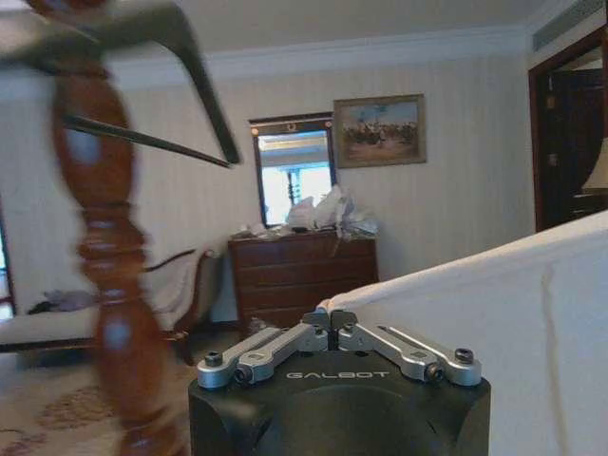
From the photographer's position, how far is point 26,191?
3394 millimetres

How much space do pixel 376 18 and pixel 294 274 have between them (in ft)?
6.925

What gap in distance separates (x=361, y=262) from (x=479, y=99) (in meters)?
1.871

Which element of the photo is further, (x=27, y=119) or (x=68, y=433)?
(x=27, y=119)

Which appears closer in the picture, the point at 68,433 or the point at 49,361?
the point at 68,433

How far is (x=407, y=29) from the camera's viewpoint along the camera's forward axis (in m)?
3.173

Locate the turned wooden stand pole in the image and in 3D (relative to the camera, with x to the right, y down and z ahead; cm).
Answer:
(96, 248), at (-21.5, 1.6, 38.2)

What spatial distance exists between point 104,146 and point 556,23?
3690 mm

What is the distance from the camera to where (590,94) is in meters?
2.947

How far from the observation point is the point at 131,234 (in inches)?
15.79

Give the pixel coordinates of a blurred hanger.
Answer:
[189,67]

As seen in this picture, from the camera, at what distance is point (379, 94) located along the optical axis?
3350 millimetres

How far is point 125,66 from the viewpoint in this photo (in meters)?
3.301

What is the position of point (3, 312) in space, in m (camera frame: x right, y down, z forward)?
(-2.927, 0.769, 3.584)

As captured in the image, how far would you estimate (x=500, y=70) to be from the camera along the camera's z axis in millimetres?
3341

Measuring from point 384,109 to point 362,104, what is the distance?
0.201 meters

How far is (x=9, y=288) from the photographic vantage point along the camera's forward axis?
3.444m

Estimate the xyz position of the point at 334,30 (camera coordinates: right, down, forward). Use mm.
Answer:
(235, -1657, 3060)

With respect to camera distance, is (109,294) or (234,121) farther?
(234,121)
